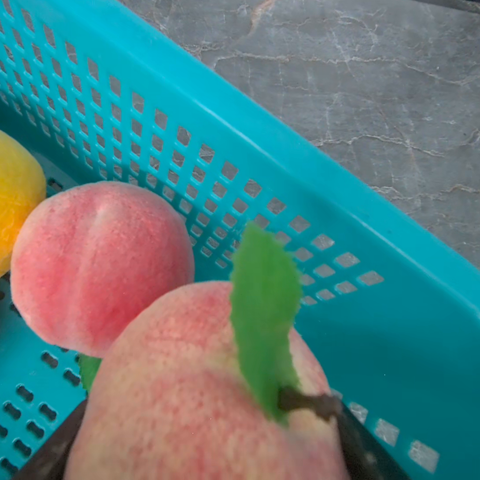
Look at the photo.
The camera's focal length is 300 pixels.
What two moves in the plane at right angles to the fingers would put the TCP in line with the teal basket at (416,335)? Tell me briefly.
Jog 7.3 cm to the right and 0.5 cm up.
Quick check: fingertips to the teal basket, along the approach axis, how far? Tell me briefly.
Still 1.4 cm.
